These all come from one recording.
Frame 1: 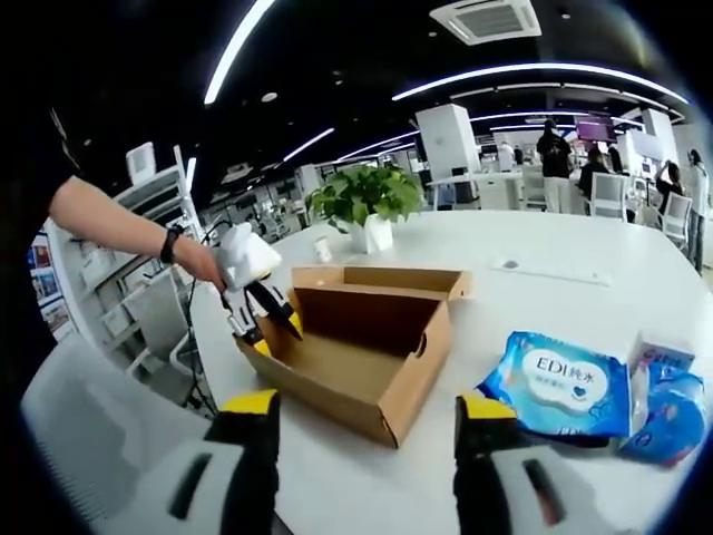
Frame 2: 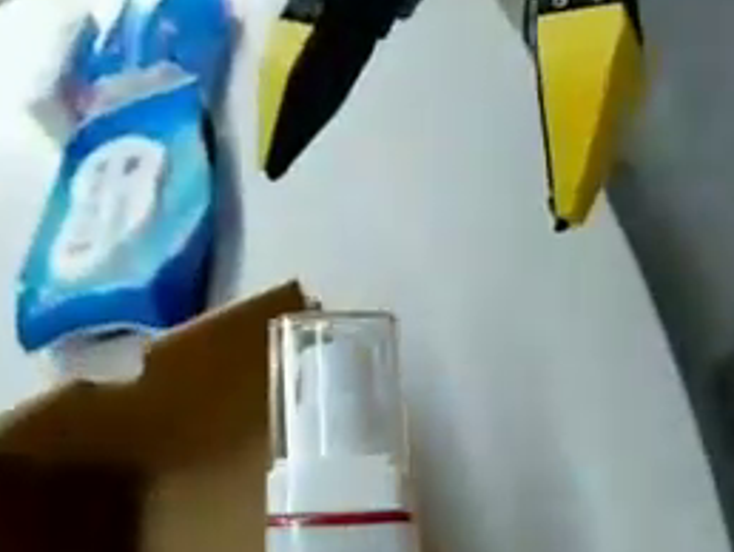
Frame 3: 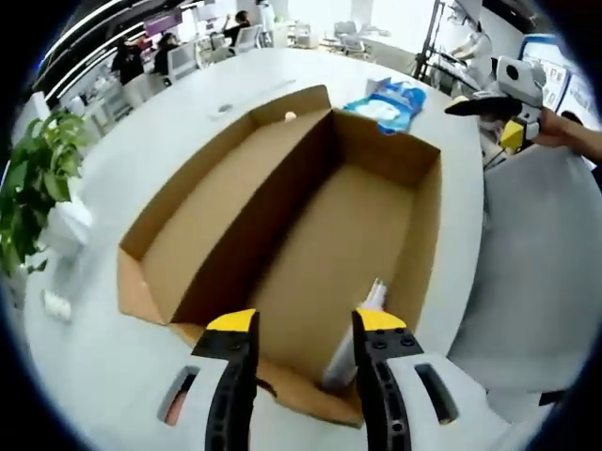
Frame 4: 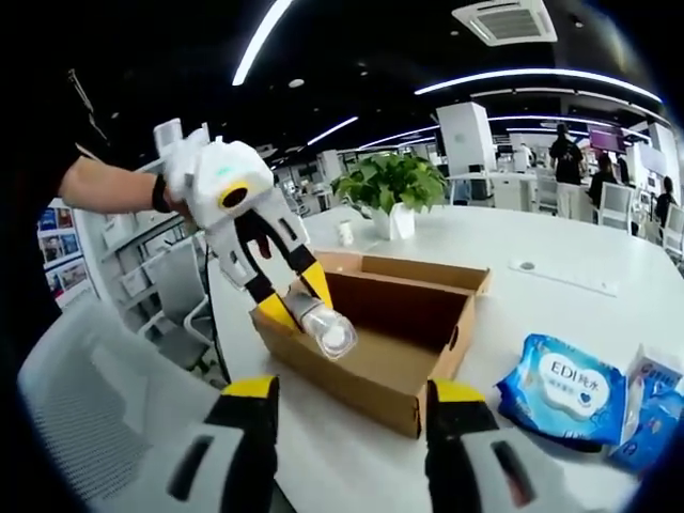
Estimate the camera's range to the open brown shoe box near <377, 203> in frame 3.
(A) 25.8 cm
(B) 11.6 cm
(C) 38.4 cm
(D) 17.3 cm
A
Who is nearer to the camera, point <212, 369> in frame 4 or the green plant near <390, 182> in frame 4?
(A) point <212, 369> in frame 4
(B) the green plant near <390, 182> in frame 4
B
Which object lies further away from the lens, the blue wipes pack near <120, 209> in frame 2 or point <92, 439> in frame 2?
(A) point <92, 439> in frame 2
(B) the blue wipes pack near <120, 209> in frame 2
B
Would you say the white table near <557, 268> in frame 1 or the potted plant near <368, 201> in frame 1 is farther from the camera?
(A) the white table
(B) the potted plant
B
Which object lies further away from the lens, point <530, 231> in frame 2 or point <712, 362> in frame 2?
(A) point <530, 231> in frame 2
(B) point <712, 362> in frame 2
A
